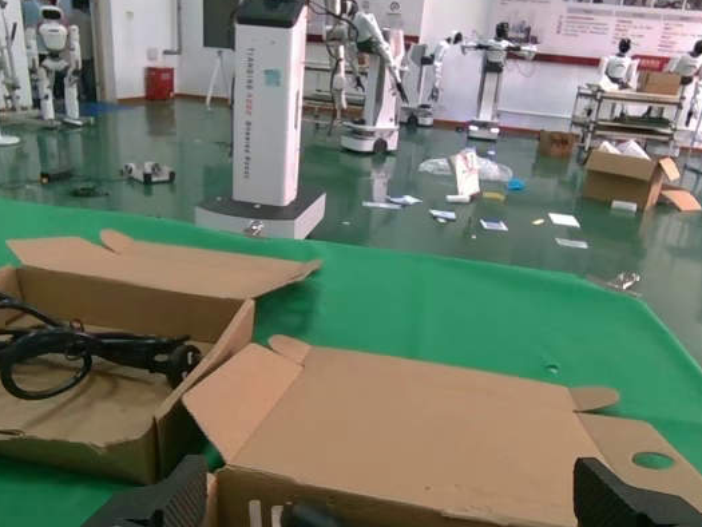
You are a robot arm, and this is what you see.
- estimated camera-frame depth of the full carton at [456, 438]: 0.36 m
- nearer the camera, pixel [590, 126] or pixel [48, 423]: Pixel [48, 423]
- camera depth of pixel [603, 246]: 3.30 m
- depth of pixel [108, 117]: 6.37 m
